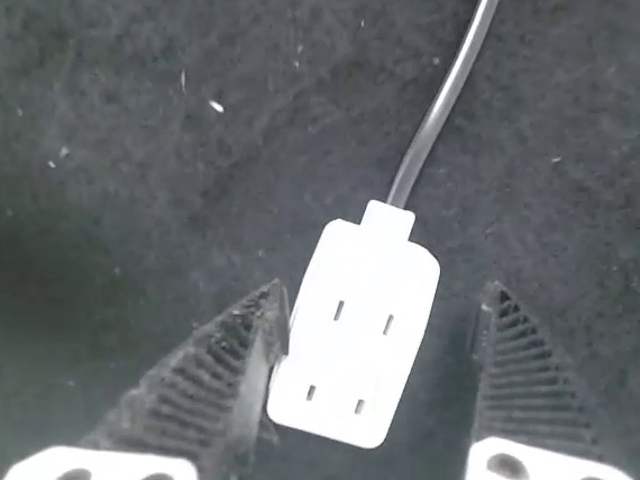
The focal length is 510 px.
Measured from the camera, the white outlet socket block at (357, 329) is 11.4 centimetres away.
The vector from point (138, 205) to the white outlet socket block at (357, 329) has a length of 6.4 centimetres.
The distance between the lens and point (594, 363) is 13.4 centimetres.
